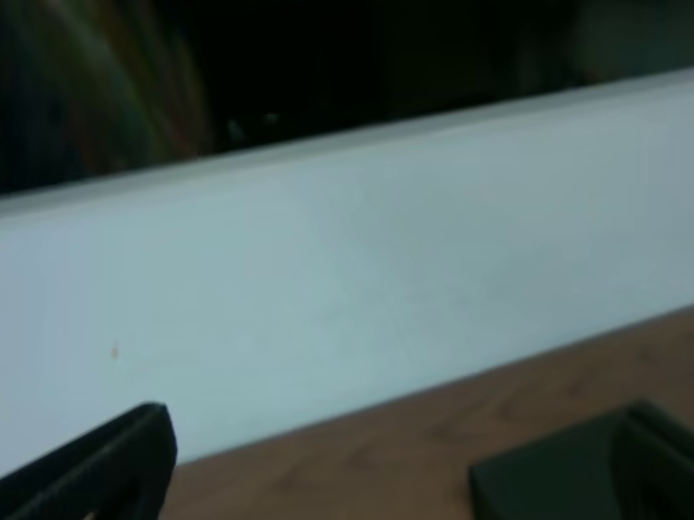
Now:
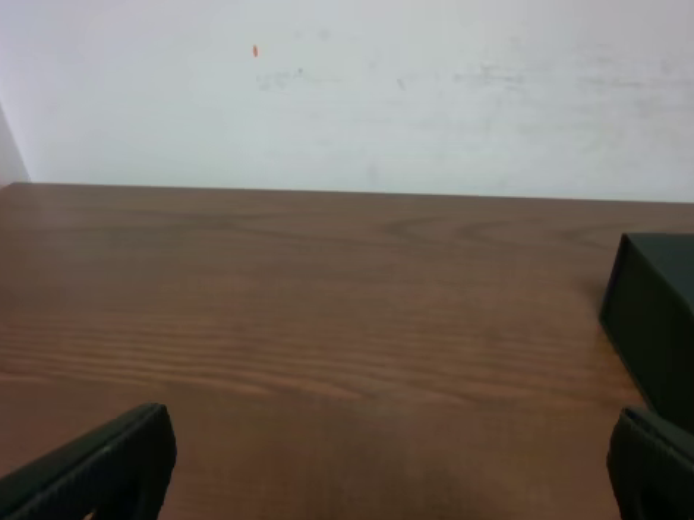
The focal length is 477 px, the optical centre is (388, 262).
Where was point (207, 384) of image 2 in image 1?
out of view
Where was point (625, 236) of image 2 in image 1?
[471, 470]
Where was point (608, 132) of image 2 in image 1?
[445, 327]
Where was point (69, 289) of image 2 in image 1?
out of view
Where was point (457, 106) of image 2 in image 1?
[317, 345]
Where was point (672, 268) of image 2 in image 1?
[509, 501]
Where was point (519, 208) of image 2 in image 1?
[395, 414]
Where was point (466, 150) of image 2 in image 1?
[336, 375]
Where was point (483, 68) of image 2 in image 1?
[330, 312]
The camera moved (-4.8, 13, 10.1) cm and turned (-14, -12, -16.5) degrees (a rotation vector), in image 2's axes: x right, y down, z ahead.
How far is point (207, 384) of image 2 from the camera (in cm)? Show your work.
Match in image 1: out of view, so can't triangulate
Depth by eye: about 33.1 cm
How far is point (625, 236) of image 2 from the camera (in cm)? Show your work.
Match in image 1: (471, 470)
Lens distortion: small
With the camera's turn undone = (471, 470) rotated by (14, 12, 16.5) degrees = (522, 378)
Disparity in y = 378 - 236 = 142 px
Pixels from centre = 378 - 262 = 116 px
Depth = (focal length * move down - pixels from centre * move ahead) / disparity = (477 * 13 - 116 * 10.1) / 142 = (6201 - 1171.6) / 142 = 5029.4 / 142 = 35.4 cm
